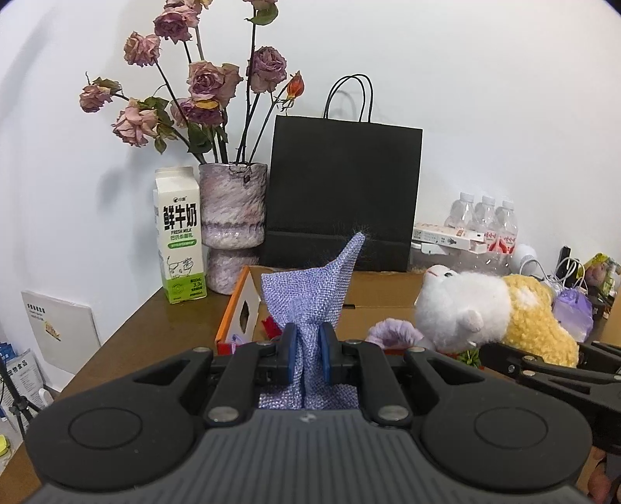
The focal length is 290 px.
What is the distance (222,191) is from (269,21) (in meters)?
0.28

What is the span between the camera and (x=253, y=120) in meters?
0.53

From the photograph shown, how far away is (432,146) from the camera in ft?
1.77

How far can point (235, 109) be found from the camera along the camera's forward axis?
528 millimetres

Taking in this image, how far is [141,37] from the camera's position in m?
0.30

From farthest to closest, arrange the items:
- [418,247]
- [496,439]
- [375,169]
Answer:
[418,247], [375,169], [496,439]

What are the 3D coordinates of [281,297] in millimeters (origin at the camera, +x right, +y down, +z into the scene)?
(-16, 24, 172)

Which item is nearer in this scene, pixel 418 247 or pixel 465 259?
pixel 418 247

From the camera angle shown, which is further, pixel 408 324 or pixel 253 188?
pixel 253 188

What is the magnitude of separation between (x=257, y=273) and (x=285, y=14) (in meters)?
0.55

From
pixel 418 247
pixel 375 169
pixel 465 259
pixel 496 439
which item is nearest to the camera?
pixel 496 439

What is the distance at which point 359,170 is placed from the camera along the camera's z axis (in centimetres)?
45.7

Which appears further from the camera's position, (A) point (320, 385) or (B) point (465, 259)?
(B) point (465, 259)

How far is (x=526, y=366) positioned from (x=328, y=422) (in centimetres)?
13.6

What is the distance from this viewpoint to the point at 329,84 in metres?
0.51

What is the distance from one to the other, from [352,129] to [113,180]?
562 millimetres

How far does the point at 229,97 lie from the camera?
35.5cm

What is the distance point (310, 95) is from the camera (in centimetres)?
51.7

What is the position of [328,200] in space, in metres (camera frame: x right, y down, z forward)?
(0.033, -0.096, 0.475)

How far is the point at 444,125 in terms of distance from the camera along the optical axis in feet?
1.72

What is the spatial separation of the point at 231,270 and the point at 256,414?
46.9 cm

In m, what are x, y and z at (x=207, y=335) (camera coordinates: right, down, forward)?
(-0.148, 0.113, 0.396)

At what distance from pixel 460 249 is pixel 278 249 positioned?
1.090ft
